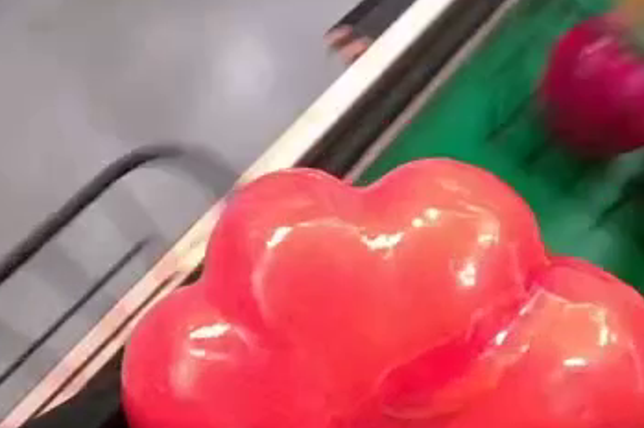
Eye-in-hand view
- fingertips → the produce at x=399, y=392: 37 millimetres
